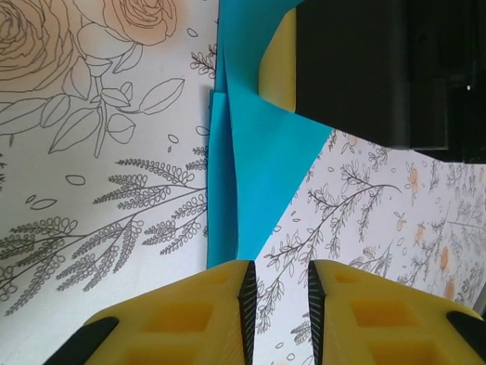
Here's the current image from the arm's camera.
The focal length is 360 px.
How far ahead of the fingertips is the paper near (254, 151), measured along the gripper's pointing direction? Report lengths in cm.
6.9 cm from the fingertips.
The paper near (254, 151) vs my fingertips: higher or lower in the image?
In the image, the paper near (254, 151) appears higher than the fingertips.
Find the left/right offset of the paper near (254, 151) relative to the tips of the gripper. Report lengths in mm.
About 11 mm to the left.
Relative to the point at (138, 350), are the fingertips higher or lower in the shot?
The fingertips are higher in the shot.
